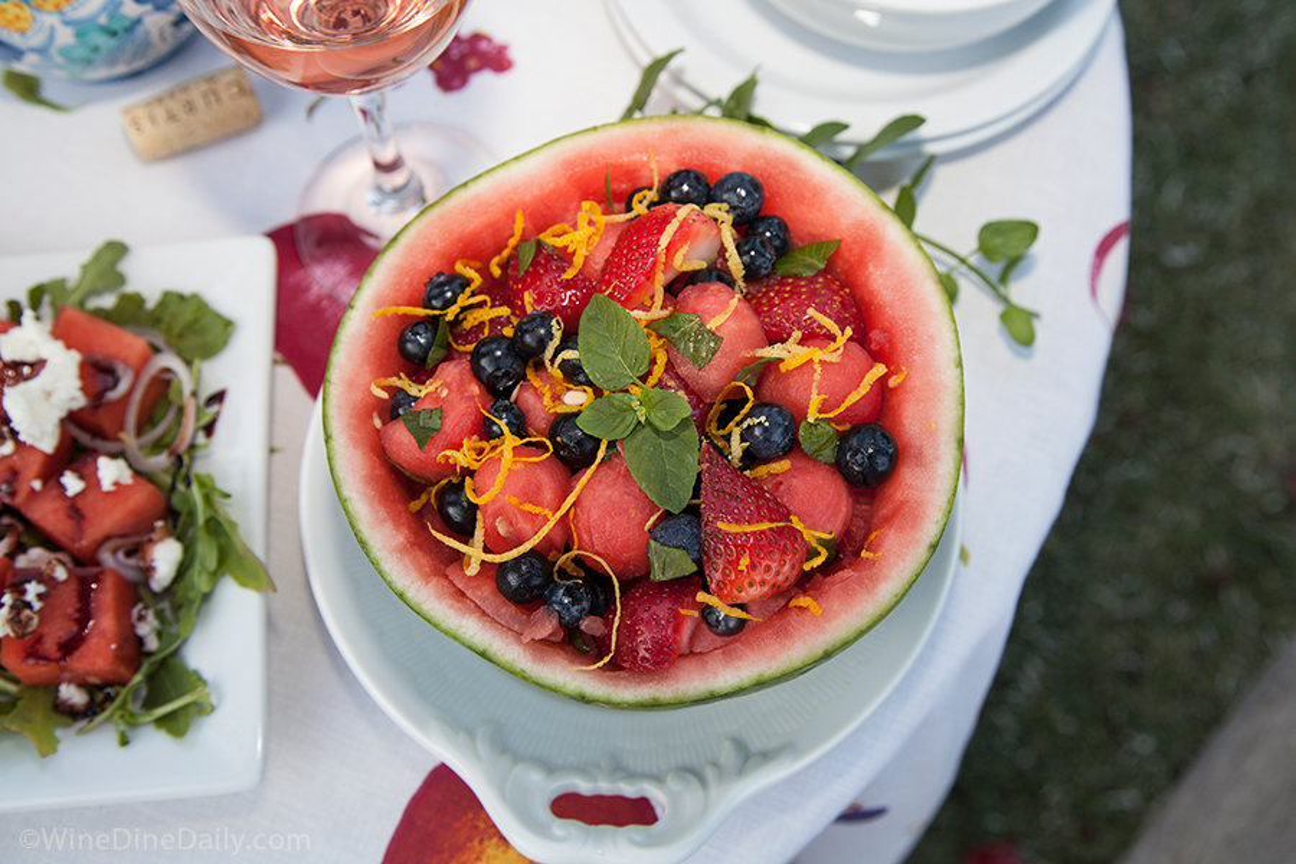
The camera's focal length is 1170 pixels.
Q: Let's figure out how wide the wine cork is. Use centimetres. Round it. Number only.
A: 2
Q: Determine whether the watermelon chunk at (x=92, y=507) is narrower than 8 cm. Reply YES or NO.
A: YES
Q: I'd like to know the width of the hollowed watermelon bowl at (x=559, y=199). Use centimetres. Round it. Number only.
A: 18
Q: how long is the strawberry at (x=745, y=547)
Use centimetres. Round it. Number only.
A: 4
Q: Could you tell me how long the mint sprig at (x=637, y=406) is in the real world (centimetres)? Round it. Number only.
A: 6
